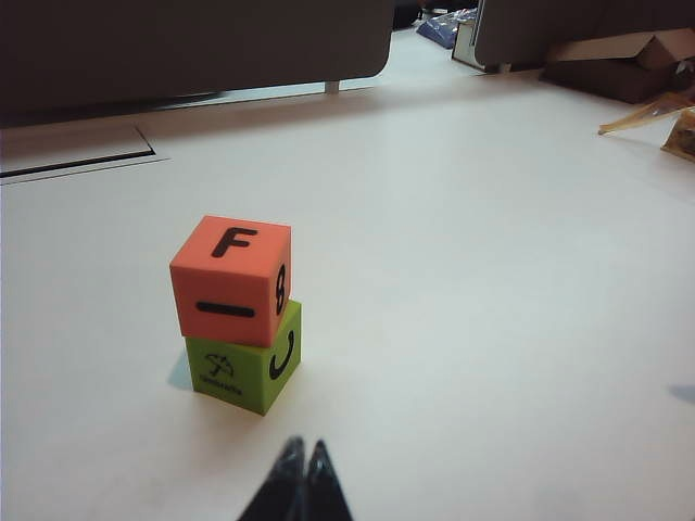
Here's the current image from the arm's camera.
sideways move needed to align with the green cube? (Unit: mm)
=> 55mm left
